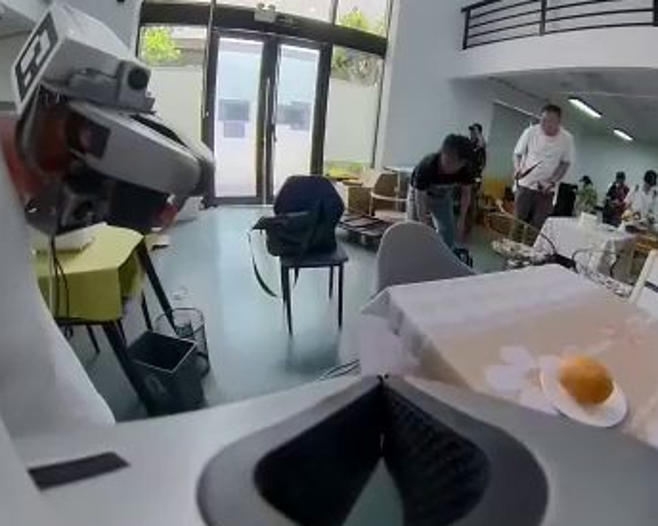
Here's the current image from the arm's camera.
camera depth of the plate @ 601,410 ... 0.29 metres
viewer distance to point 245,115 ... 3.70 metres
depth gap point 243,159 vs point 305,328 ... 2.12 metres
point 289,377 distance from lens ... 1.45 metres
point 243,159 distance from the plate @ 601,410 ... 4.33 metres
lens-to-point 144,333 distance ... 1.16 metres
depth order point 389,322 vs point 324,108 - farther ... point 324,108
